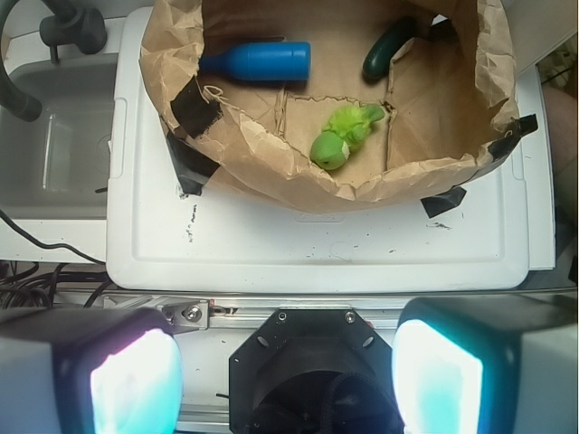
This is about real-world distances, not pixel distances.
Measure the point at [385, 235] to the point at [409, 54], straight line. Tell me briefly. Answer: Roughly 0.176 m.
What depth would a depth sensor at the camera report for the point at [269, 334]? Tell me briefly. Answer: Looks like 0.256 m.
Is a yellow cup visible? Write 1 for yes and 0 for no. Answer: 0
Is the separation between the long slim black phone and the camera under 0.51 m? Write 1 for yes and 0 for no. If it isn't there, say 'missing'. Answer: missing
Is it more than 0.1 m from the camera to the white plastic lid seen at [317, 245]? Write 1 for yes and 0 for no. If it isn't there, say 'missing'. Answer: 1
So how far away from us is the grey sink in this picture? Answer in a sentence. If it isn't there, say 'missing'. Answer: That's 0.320 m.
